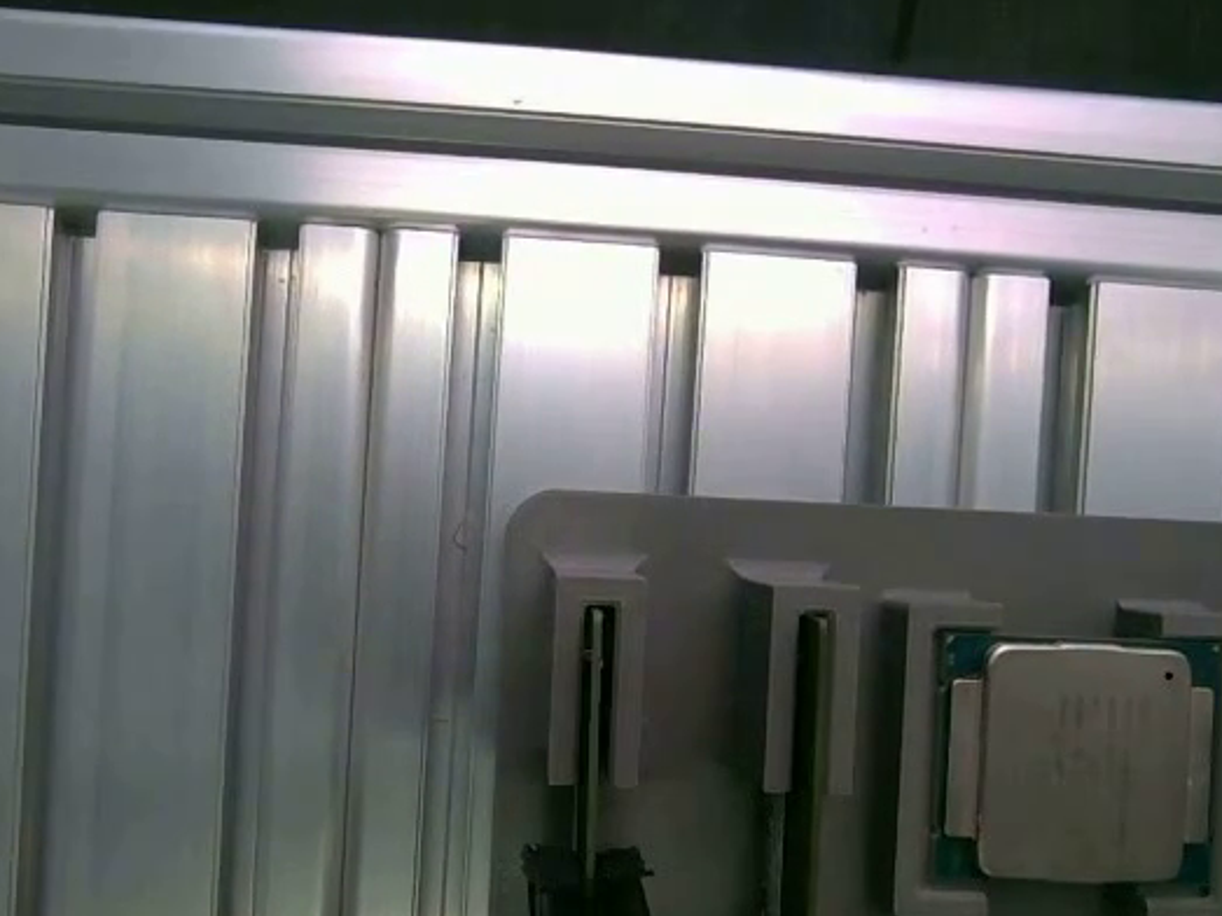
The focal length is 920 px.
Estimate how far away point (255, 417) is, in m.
0.181
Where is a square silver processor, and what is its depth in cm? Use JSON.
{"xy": [1085, 720], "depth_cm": 16.3}
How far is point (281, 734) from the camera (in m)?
0.181
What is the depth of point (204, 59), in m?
0.178
